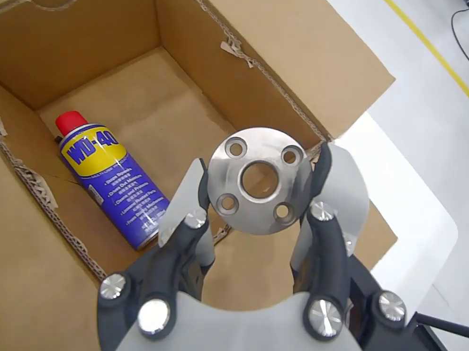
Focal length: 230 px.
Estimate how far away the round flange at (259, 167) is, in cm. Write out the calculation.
True span ≈ 5.6 cm
Endpoints: (258, 234), (260, 127)
Span in the image = √((260 − 258)² + (234 − 127)²) = 107 px
Distance = focal length × true span / span in the image = 230 × 5.6 / 107 = 12.0 cm
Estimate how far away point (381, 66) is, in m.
0.258
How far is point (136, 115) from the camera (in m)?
0.344
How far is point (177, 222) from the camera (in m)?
0.090
